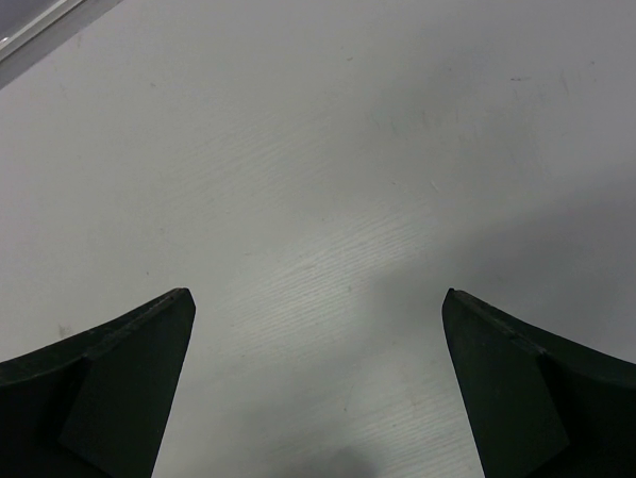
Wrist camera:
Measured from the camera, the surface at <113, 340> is 10 cm away.
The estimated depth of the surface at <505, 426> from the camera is 10 cm.
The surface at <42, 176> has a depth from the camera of 40 cm.
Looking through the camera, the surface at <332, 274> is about 32 cm away.
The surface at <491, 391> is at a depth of 10 cm.
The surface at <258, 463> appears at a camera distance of 33 cm.
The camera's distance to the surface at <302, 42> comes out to 33 cm.
